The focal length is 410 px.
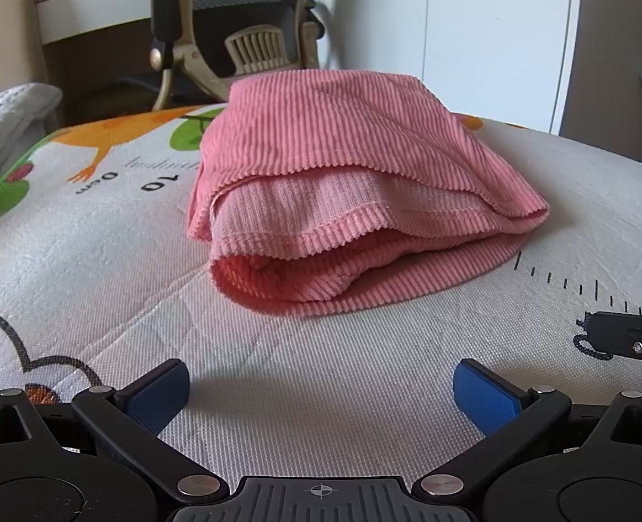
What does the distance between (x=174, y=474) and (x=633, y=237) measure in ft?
1.002

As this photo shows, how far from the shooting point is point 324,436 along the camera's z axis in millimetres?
135

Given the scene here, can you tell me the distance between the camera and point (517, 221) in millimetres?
220

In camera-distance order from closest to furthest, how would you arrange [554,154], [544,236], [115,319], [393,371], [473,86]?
[393,371], [115,319], [544,236], [554,154], [473,86]

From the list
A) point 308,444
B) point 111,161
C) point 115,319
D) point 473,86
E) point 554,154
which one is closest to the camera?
point 308,444

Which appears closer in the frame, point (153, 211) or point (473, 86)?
point (153, 211)

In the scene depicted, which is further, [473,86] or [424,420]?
[473,86]

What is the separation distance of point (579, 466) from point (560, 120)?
2.408 feet

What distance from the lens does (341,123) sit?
20.7 cm

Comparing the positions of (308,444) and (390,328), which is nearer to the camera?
(308,444)

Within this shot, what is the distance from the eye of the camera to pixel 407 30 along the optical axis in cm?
88.9

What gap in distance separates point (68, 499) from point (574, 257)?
0.848 feet

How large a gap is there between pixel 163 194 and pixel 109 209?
0.138ft

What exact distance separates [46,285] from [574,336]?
0.278 meters

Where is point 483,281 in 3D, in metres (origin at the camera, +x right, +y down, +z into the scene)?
(0.083, 0.011, 0.199)

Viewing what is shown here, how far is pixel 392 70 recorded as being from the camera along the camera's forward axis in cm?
99.9

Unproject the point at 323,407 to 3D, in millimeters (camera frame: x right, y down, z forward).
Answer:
(1, 54, 145)

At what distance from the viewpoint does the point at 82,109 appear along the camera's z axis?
4.273ft

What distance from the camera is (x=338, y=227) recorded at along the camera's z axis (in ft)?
0.565

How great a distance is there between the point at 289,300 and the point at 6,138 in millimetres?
753

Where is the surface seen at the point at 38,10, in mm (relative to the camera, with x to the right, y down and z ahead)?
(-919, -819, 919)

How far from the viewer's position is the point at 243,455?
0.128 metres

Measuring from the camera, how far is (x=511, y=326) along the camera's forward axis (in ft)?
0.571
